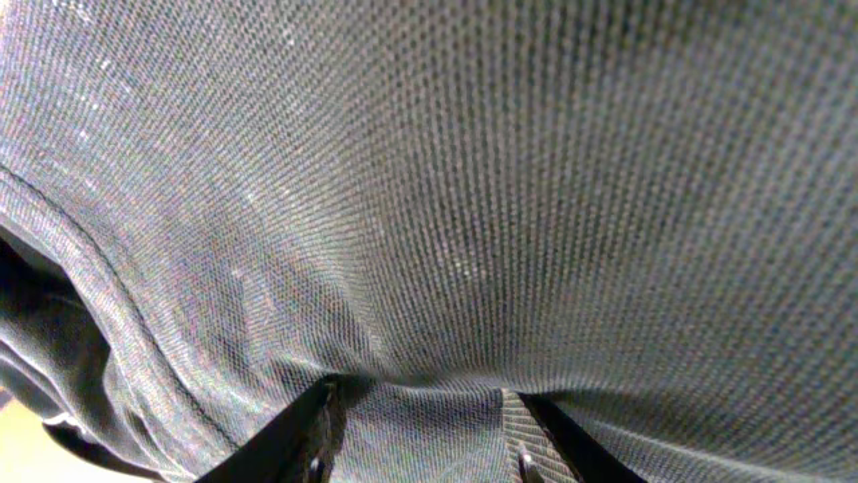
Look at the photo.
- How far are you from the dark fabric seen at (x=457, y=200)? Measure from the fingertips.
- Something like 51 mm.
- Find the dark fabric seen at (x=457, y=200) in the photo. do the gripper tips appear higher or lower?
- The gripper tips are lower in the photo.
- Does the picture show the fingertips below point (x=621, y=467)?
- No.
